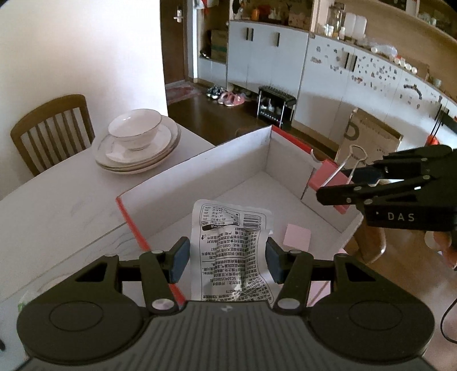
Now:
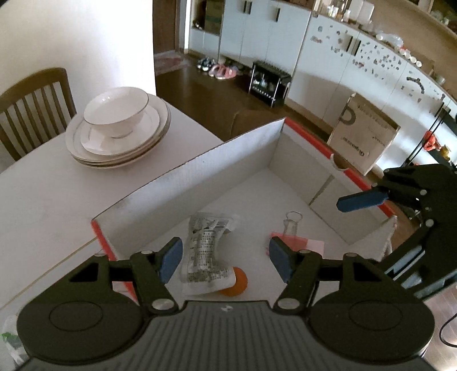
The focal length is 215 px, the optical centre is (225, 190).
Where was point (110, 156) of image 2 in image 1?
[130, 163]
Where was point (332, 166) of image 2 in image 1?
[313, 159]
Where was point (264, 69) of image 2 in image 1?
[269, 93]
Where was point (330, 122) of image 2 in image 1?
[336, 140]
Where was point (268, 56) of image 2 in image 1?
[272, 81]
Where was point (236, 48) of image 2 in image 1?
[242, 75]
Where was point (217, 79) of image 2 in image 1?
[226, 106]
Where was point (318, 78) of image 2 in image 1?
[321, 97]
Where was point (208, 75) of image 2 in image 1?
[217, 103]
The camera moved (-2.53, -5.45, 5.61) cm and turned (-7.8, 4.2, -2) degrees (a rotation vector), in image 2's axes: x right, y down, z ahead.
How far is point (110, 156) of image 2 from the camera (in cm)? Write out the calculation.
Same point in image 1: (130, 163)
Lens distortion: too large to triangulate
Depth ≈ 29.3 cm
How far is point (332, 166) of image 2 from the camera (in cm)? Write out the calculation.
Same point in image 1: (313, 159)
Lens distortion: too large to triangulate
Depth ≈ 25.7 cm
